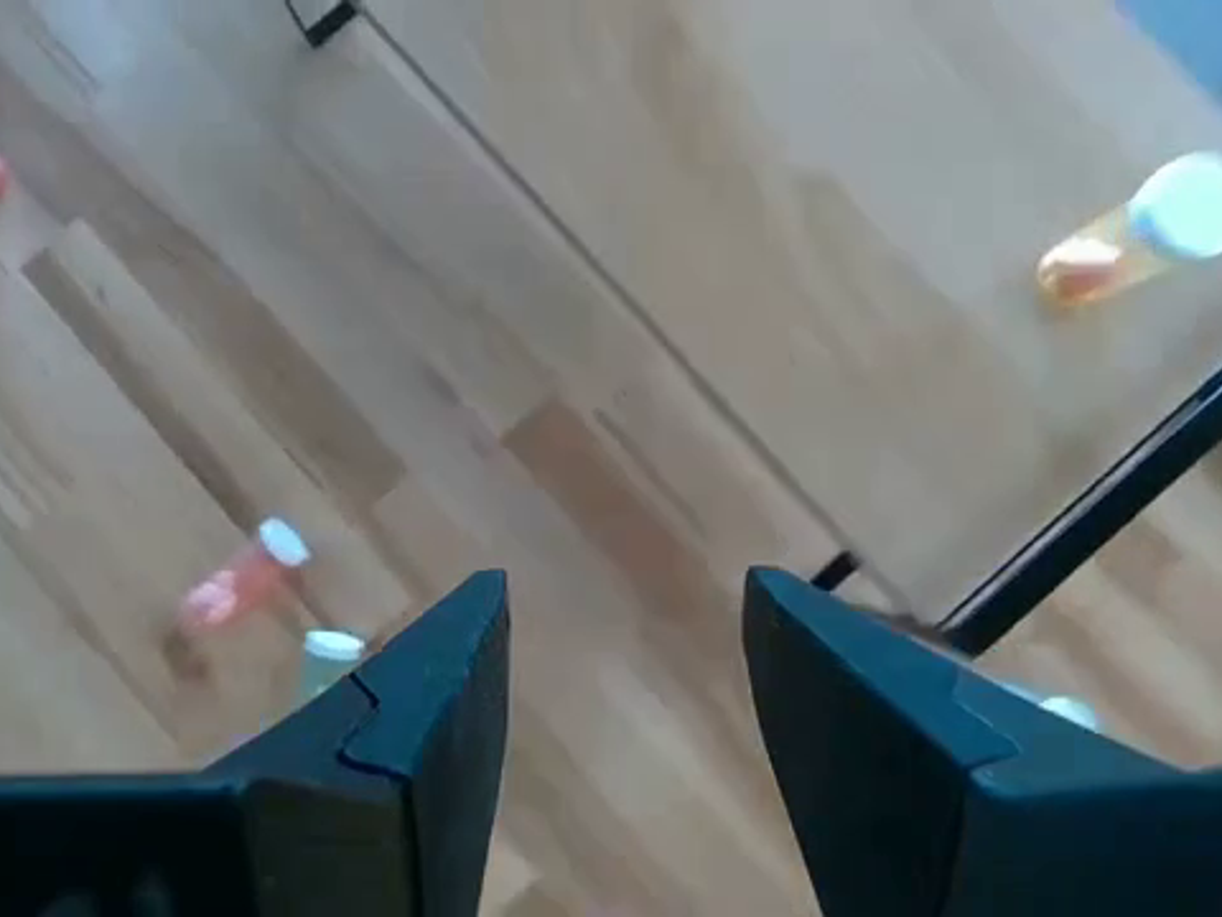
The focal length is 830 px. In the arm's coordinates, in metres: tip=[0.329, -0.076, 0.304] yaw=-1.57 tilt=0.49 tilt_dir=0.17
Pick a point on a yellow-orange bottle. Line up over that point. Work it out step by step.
Yellow-orange bottle: at (1144, 235)
Where the gripper would land: (639, 574)
Error right in the picture ≈ 0.137 m
Error up in the picture ≈ 0.095 m
Picture right, in the arm's axes = (cos(yaw), sin(yaw)) = (cos(-1.57), sin(-1.57)) = (0.001, -1.000)
Picture up, in the arm's axes = (-sin(yaw), cos(yaw)) = (1.000, 0.001)
Move = error right * picture right + error up * picture up = 0.137 * (0.001, -1.000) + 0.095 * (1.000, 0.001) = (0.095, -0.137) m
Target = tip + move = (0.329, -0.076) + (0.095, -0.137) = (0.424, -0.213) m
Length of the move = sqrt(0.095^2 + (-0.137)^2) = 0.167 m
Lined up to begin with (within 0.02 m)? 0.167 >= 0.02, so no
